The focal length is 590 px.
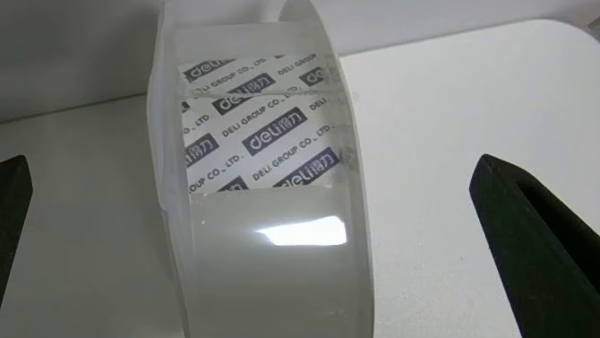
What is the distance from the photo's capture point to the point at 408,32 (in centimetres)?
24.1

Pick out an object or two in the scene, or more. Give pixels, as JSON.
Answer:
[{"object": "tape roll", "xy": [261, 213]}]

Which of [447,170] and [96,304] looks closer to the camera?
[96,304]

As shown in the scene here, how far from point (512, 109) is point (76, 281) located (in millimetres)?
182

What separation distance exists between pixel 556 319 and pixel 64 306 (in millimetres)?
156

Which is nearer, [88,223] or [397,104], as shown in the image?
[88,223]

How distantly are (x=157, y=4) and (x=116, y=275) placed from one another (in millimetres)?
95

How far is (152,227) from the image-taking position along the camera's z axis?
8.19 inches

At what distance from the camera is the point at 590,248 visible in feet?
0.342

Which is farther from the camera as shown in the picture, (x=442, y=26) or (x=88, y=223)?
(x=442, y=26)

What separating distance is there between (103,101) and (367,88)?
10.3 centimetres

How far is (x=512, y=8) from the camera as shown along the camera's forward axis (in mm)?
247

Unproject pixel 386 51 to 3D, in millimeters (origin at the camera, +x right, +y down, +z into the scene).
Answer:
(33, -47, 246)

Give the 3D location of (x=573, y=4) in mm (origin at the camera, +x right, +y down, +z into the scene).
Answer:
(107, -65, 259)

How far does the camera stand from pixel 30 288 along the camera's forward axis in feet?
0.632

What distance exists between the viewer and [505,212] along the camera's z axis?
0.121 meters

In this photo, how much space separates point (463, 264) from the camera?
22.9cm

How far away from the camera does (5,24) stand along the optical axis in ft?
0.497
